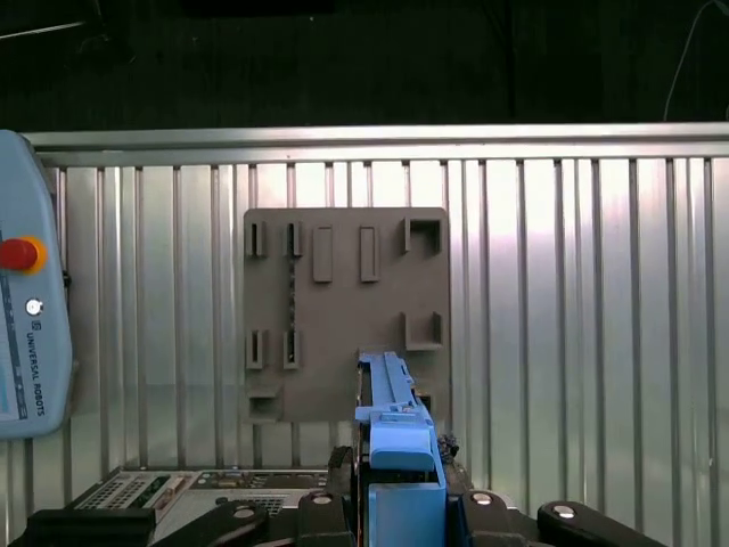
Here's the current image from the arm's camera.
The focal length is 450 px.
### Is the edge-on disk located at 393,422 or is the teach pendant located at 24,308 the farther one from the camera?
The teach pendant.

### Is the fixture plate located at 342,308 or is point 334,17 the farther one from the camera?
Point 334,17.

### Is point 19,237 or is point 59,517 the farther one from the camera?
Point 19,237.

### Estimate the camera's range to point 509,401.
~46.6 cm.

